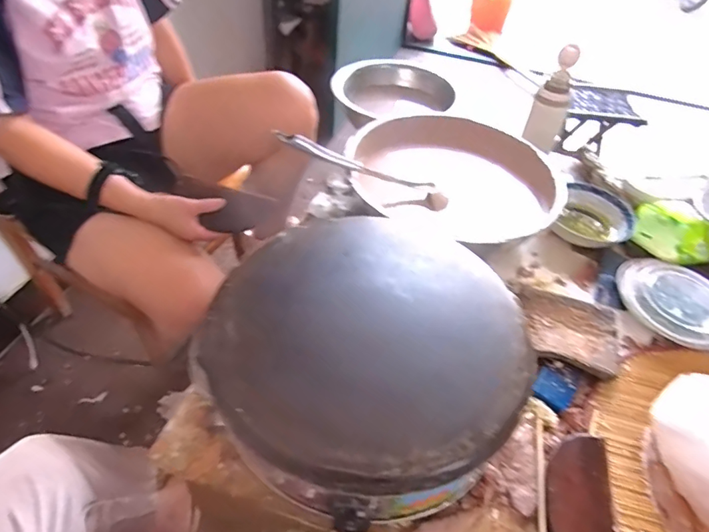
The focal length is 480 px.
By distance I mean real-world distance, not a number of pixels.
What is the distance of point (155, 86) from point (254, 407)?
704mm

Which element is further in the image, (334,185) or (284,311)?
(334,185)

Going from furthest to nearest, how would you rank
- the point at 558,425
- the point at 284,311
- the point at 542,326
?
the point at 542,326
the point at 558,425
the point at 284,311

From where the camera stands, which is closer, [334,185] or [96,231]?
[96,231]

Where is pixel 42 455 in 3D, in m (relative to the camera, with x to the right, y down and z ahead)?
(-0.369, 0.223, 0.564)

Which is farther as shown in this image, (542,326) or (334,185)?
(334,185)

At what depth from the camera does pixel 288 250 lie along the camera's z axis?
634mm

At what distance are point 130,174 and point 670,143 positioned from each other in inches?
85.74

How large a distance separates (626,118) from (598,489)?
1.443 m

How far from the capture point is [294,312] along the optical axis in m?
0.554

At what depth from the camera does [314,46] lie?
1.894 m

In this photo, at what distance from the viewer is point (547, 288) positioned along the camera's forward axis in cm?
81.5

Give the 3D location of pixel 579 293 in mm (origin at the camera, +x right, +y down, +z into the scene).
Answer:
(385, 47, 818)

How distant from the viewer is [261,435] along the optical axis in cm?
46.4

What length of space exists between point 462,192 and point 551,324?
27.9 centimetres

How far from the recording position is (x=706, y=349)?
2.362ft

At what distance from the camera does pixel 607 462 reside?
584mm

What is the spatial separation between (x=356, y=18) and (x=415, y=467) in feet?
6.469

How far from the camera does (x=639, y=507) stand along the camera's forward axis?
56.0 cm

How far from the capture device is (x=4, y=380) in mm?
1112

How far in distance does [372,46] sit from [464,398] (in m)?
2.075

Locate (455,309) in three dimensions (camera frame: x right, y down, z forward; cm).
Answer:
(12.2, 5.3, 57.8)

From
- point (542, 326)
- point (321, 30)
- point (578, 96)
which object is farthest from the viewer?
point (321, 30)
